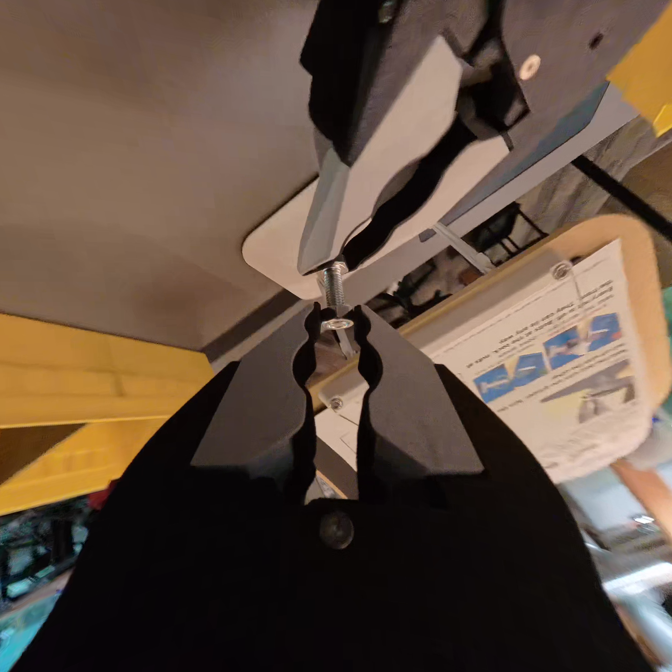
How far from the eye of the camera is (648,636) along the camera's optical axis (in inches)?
73.48

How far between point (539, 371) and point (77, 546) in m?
4.56

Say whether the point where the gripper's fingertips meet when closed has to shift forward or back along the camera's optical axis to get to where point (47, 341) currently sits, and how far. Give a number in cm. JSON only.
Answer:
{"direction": "forward", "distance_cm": 8.3}

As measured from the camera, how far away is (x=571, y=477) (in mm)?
361

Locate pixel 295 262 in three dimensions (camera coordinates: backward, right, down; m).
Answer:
(-0.331, -0.047, -0.086)

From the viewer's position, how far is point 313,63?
102 mm

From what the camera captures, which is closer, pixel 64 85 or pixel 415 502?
pixel 415 502

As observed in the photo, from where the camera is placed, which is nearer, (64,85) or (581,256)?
(64,85)

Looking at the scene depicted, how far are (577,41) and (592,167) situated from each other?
5.976 ft

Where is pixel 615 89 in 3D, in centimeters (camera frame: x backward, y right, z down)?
(-34.1, 33.8, -29.8)

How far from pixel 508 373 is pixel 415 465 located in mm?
232

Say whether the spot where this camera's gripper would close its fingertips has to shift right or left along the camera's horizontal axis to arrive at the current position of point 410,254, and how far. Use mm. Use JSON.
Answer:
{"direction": "right", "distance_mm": 116}

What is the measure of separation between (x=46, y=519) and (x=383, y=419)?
4257mm

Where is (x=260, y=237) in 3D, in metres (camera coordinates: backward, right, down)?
(-0.276, -0.074, -0.096)

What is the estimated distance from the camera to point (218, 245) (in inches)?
10.44

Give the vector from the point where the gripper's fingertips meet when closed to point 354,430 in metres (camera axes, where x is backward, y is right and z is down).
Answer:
(-0.115, 0.017, 0.104)

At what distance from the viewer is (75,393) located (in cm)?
22.6

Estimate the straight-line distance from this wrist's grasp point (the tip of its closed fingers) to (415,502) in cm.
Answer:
10.8

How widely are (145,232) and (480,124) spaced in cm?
23.7

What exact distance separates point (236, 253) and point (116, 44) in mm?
158

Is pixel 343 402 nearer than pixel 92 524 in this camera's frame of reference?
No

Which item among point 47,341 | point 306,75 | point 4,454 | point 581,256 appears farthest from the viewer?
point 4,454

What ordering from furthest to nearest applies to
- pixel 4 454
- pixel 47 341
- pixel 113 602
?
pixel 4 454, pixel 47 341, pixel 113 602

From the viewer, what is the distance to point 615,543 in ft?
9.10

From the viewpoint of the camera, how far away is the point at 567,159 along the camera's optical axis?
16.66 inches

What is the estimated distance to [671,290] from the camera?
3.61 metres

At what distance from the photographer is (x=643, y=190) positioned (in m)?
2.29
